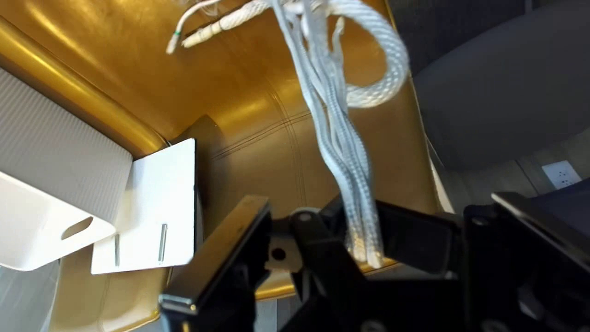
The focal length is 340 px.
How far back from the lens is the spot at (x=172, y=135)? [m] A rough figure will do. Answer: 0.61 metres
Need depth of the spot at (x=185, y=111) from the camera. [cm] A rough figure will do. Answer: 57 centimetres
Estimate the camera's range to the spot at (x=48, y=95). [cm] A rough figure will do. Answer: 53 centimetres
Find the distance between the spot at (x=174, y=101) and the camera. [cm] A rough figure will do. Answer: 56 centimetres
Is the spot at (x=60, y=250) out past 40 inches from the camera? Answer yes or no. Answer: No
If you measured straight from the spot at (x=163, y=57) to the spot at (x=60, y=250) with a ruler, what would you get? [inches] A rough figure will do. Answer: 16 inches
